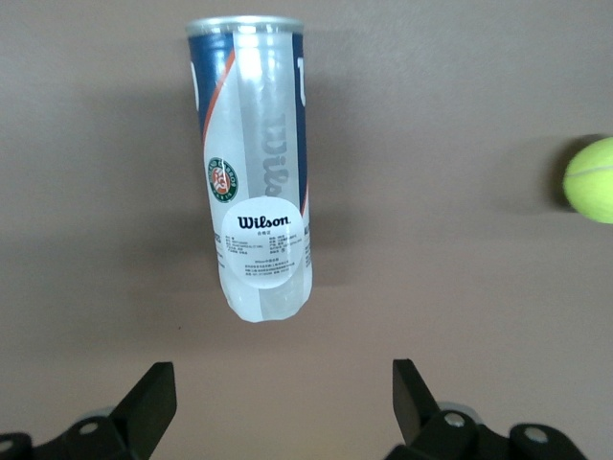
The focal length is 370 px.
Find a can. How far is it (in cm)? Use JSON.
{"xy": [247, 57], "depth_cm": 21.8}
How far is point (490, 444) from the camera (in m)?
0.100
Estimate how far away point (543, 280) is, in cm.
35.0
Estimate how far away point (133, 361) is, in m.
0.390
